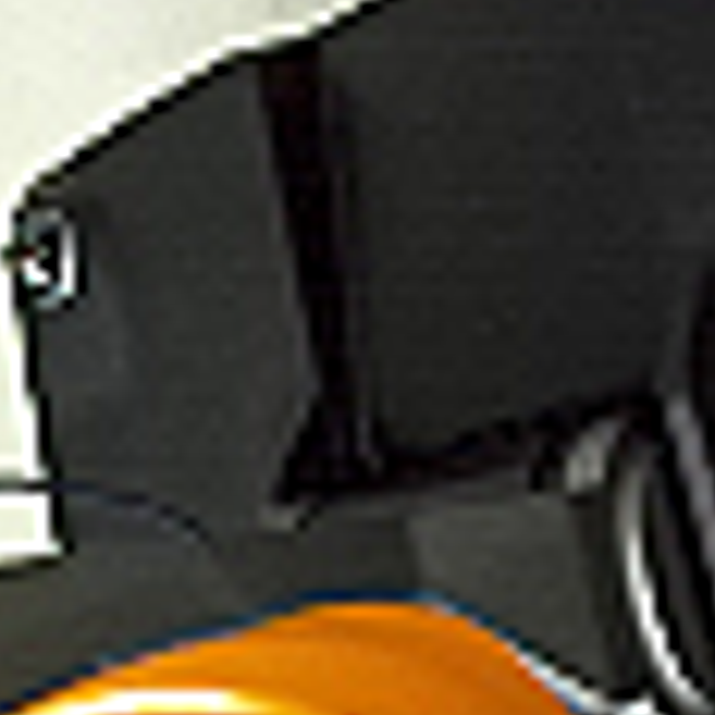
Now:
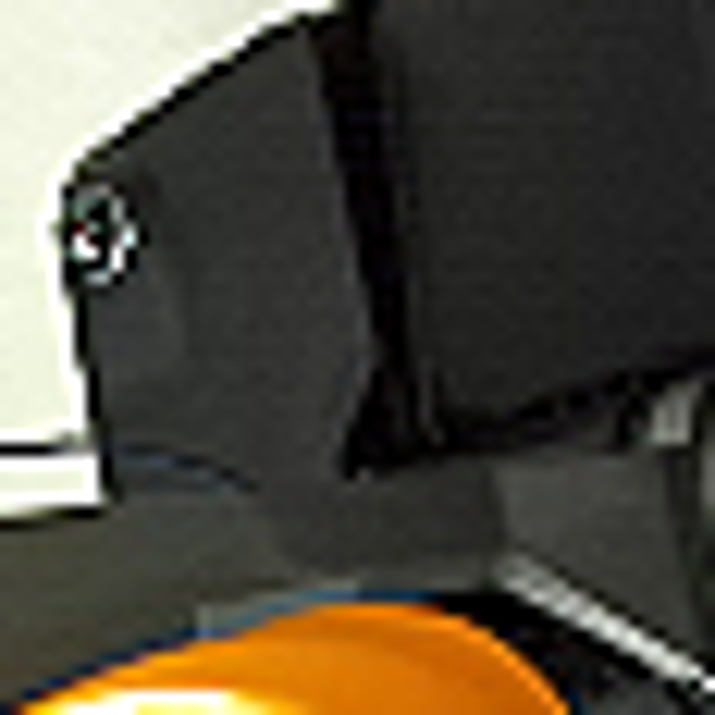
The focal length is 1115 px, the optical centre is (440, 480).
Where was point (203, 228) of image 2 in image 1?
[150, 256]
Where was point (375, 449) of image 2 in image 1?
[315, 478]
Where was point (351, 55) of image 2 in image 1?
[297, 91]
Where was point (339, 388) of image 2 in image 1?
[279, 417]
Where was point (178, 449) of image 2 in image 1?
[123, 474]
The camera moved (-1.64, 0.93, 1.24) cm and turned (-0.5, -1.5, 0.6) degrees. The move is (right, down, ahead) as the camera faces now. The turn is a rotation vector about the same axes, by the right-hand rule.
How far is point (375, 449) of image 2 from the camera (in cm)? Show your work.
Same point in image 1: (315, 478)
Lens distortion: small
With the camera's turn undone = (315, 478) rotated by (0.5, 1.5, -0.6) degrees = (344, 469)
Disparity in x = 344 - 375 = -31 px
Pixels from centre = 344 - 440 = -96 px
Depth = (focal length * move right - pixels from centre * move ahead) / disparity = (1115 * (-1.64) - (-96) * 1.24) / (-31) = (-1828.6 - (-119.04)) / (-31) = -1709.56 / (-31) = 55.1 cm
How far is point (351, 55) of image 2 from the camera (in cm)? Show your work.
Same point in image 1: (297, 91)
Lens distortion: small
With the camera's turn undone = (297, 91) rotated by (0.5, 1.5, -0.6) degrees = (322, 83)
Disparity in x = 322 - 351 = -29 px
Pixels from centre = 322 - 440 = -118 px
Depth = (focal length * move right - pixels from centre * move ahead) / disparity = (1115 * (-1.64) - (-118) * 1.24) / (-29) = (-1828.6 - (-146.32)) / (-29) = -1682.28 / (-29) = 58.0 cm
